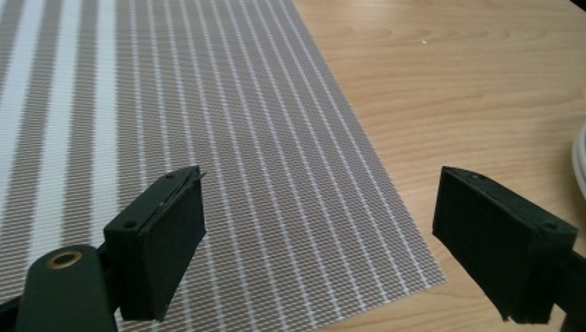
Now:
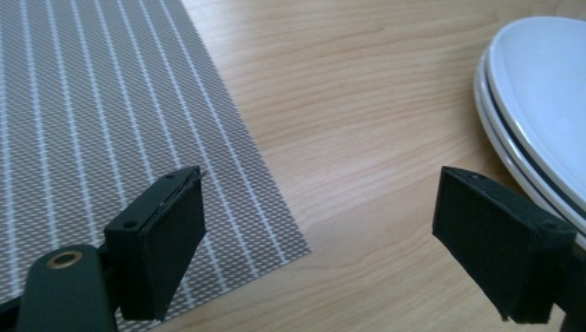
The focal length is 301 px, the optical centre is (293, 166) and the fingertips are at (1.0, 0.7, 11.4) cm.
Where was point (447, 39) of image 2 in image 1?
[538, 110]
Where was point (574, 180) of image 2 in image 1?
out of view
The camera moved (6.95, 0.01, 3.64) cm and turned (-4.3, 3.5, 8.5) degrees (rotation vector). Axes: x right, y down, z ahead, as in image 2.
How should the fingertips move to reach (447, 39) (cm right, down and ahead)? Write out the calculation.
Match in image 1: (538, 110)
Lens distortion: small
Corrected for the turn = (538, 110) rotated by (4.3, -3.5, -8.5) degrees = (501, 56)
Disparity in x = 501 − 447 = 54 px
Pixels from centre = 501 − 293 = 208 px
Depth = (focal length × move right − pixels from centre × move ahead) / disparity = (301 × 6.95 − 208 × 3.64) / 54 = (2091.95 − 757.12) / 54 = 1334.83 / 54 = 24.7 cm
Right of the camera ≈ 12.8 cm
Down from the camera ≈ -10.5 cm
Offset = (right, down, depth) − fingertips = (12.8, -10.5, 24.7) − (1.0, 0.7, 11.4) = (11.8, -11.2, 13.3) cm
If I closed now, would that point be between the fingertips? no
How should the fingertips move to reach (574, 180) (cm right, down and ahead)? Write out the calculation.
Match in image 1: out of view, so can't triangulate
Estimated depth ≈ 13.2 cm
Right of the camera ≈ 12.5 cm
Down from the camera ≈ 0.6 cm
Offset = (right, down, depth) − fingertips = (12.5, 0.6, 13.2) − (1.0, 0.7, 11.4) = (11.5, -0.1, 1.8) cm
If I closed now, would that point be between the fingertips? no
